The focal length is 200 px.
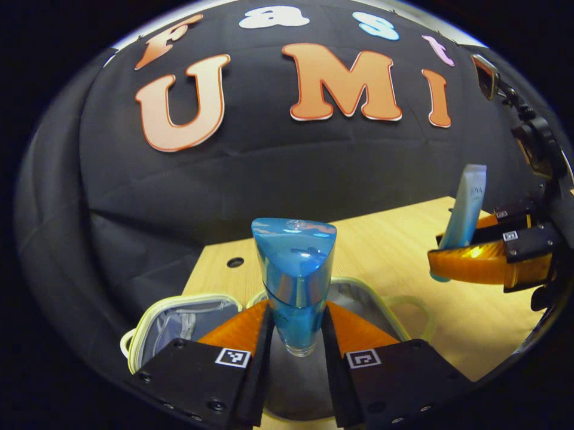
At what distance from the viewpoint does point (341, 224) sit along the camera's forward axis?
0.662m

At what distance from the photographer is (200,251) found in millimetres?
682

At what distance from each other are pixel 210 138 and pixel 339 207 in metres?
0.491

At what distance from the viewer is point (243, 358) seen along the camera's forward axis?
59 millimetres

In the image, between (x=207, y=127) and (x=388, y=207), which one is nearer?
(x=207, y=127)

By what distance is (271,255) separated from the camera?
0.084 m

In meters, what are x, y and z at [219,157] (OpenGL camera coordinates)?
(-0.201, 0.190, -0.515)

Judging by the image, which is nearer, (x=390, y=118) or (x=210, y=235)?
(x=390, y=118)

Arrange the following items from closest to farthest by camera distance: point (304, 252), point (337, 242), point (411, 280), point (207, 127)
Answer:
point (304, 252) → point (411, 280) → point (207, 127) → point (337, 242)

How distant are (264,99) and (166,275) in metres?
0.771

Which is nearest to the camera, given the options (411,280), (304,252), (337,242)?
(304,252)

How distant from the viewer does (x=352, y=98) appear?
1.478 feet

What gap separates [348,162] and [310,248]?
1.826 ft

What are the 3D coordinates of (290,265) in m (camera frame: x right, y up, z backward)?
(0.001, -0.025, -0.080)

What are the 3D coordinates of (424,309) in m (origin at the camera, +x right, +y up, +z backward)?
(0.265, -0.211, -0.256)

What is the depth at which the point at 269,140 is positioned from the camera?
50.3cm

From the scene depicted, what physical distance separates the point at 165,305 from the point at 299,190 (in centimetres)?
51.7

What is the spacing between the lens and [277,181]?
1.883ft

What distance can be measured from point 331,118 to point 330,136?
64mm

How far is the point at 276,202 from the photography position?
61.3 centimetres

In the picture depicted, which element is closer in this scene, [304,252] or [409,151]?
[304,252]

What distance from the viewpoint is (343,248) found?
0.532 metres

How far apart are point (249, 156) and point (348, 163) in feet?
1.018
